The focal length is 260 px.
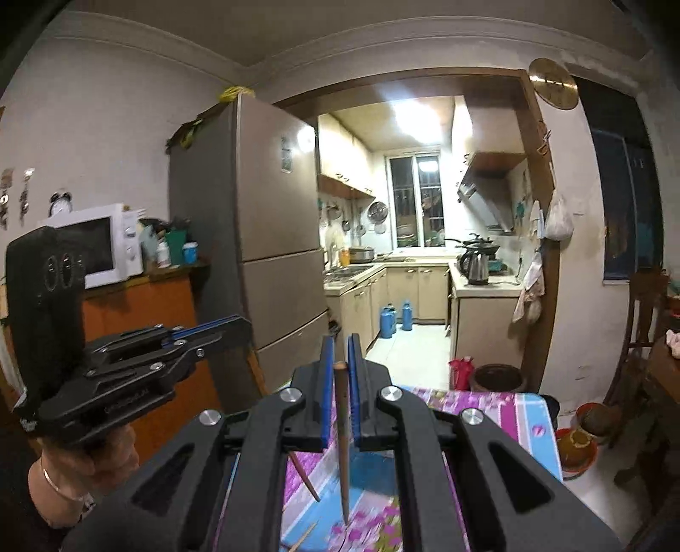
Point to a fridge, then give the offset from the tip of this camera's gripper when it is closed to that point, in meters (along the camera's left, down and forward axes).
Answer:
(276, 255), offset (0.273, -0.144, 0.945)

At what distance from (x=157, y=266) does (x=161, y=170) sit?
670 millimetres

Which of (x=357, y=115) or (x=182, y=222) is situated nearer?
(x=182, y=222)

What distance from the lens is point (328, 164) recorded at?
2.018 metres

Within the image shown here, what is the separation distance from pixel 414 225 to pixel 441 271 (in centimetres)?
90.0

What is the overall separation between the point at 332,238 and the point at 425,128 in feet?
5.544

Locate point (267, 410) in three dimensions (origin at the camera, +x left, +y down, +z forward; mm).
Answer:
(22, 39, 70)

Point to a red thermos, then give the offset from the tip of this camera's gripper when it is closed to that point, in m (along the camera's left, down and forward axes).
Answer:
[461,374], offset (-0.800, 0.586, 1.399)

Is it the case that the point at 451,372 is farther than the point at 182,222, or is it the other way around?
the point at 451,372

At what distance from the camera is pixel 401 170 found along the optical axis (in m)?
3.379

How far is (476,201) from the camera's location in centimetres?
222.8

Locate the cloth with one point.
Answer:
(304, 537)

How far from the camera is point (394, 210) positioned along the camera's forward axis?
11.629 ft

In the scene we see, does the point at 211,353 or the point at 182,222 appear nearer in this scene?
the point at 211,353

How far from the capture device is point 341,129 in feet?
7.556

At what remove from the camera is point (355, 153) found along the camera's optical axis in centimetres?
272.9

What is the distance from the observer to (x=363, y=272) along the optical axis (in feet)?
8.265

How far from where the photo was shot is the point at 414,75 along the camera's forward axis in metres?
1.109

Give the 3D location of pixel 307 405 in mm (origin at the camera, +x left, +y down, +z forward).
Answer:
(11, 40, 77)

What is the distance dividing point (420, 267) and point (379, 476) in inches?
112.66
